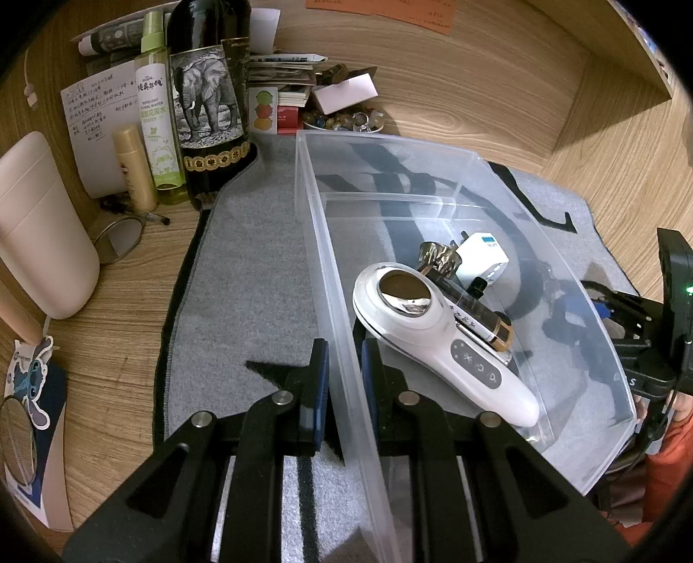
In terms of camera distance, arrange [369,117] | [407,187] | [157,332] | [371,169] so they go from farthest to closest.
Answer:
[369,117]
[407,187]
[371,169]
[157,332]

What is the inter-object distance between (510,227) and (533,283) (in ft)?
0.156

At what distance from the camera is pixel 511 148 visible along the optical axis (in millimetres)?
407

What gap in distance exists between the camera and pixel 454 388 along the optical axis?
13.7cm

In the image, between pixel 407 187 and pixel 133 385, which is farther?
pixel 407 187

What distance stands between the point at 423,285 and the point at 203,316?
0.139m

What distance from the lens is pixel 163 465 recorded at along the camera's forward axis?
1.68 inches

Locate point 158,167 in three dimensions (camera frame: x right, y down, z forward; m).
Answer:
(-0.192, -0.114, 0.201)

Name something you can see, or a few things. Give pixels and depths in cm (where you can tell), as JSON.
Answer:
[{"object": "small tube", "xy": [134, 167], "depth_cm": 18.2}, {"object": "wine bottle", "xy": [208, 100], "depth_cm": 14.6}, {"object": "dark bottle", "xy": [477, 314], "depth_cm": 15.1}, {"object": "spray bottle", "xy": [158, 117], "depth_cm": 16.2}, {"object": "beige container", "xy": [39, 230]}, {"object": "white plug adapter", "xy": [483, 258], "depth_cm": 17.6}]

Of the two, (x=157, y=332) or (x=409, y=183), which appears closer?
(x=157, y=332)

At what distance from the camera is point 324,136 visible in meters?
0.172

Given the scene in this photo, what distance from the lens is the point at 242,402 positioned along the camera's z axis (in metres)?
0.128

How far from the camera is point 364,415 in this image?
0.068 metres

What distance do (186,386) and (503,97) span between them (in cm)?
56.6

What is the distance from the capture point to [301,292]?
0.178 m

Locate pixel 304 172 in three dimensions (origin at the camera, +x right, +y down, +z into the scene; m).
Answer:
(-0.025, -0.061, 0.141)

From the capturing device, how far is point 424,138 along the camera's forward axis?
15.40 inches

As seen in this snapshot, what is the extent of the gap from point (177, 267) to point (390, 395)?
196mm
